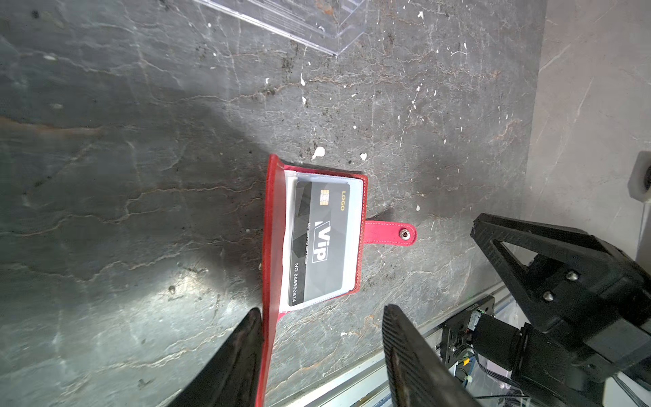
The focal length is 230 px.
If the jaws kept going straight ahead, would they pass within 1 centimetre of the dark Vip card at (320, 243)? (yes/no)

No.

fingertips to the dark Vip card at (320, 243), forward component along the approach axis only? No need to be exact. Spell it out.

Nine centimetres.

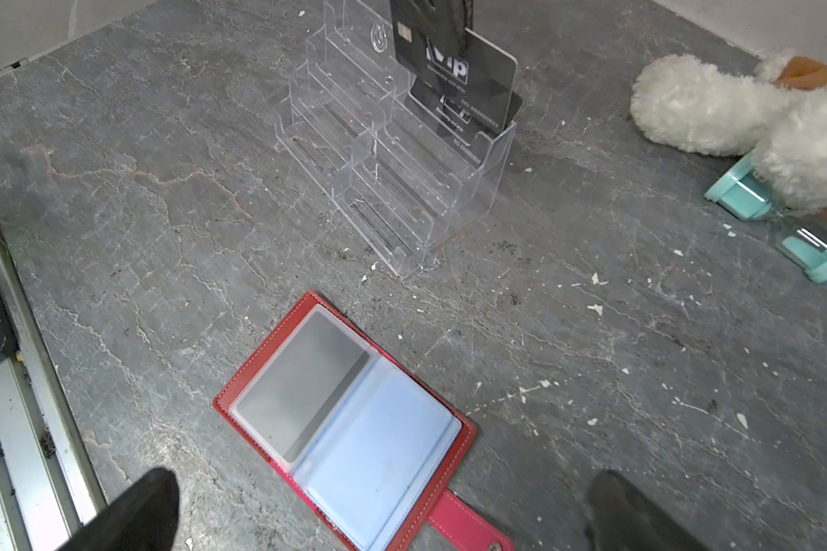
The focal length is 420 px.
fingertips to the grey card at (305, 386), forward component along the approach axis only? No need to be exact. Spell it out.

Seventeen centimetres.

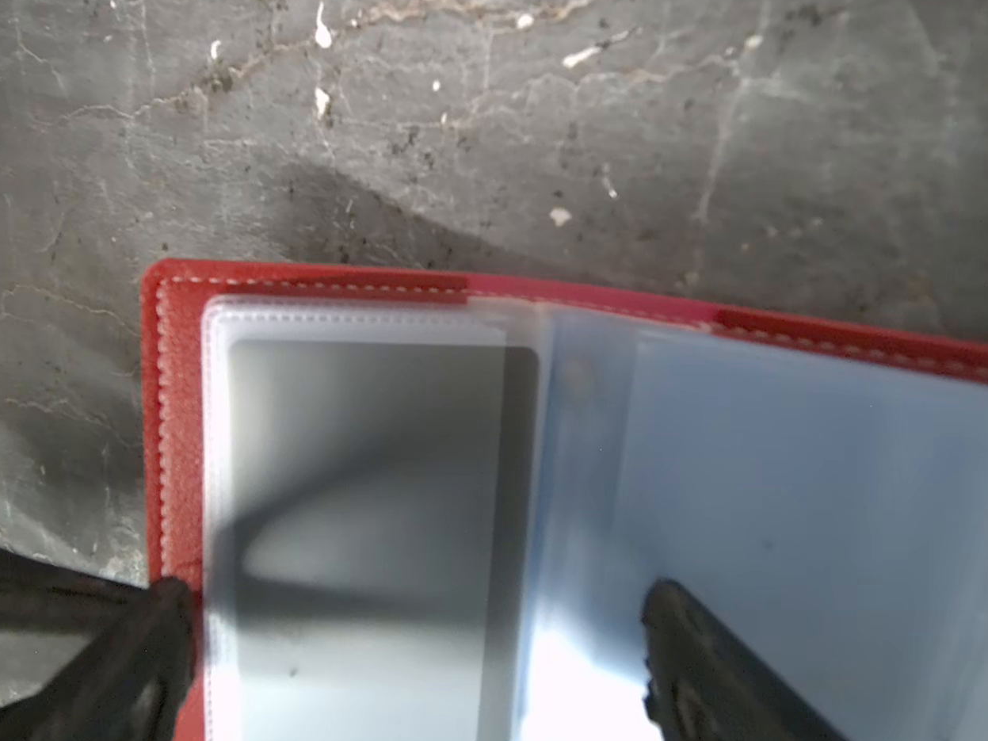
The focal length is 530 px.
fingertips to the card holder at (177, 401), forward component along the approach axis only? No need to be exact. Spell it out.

Two centimetres.

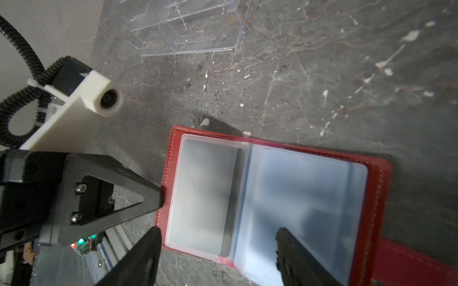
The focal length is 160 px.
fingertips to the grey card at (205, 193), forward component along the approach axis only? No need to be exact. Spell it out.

Four centimetres.

